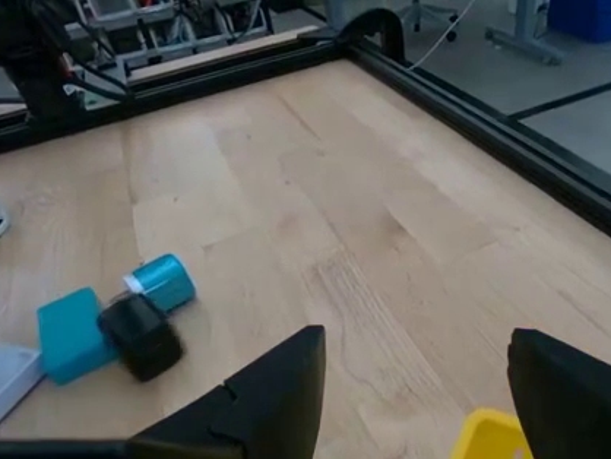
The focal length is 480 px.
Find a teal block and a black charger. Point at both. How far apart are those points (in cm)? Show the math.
Teal block: at (76, 350), depth: about 27.4 cm
Black charger: at (135, 325), depth: about 26.4 cm
Difference in the image plane: about 4.2 cm
Depth difference = 27.4 - 26.4 = 1.0 cm
Straight-line distance = sqrt(difference in the image plane^2 + depth difference^2) = sqrt(4.2^2 + 1.0^2) = 4.3 cm
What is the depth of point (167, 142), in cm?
50.9
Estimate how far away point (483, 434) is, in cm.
17.2
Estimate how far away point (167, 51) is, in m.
1.942
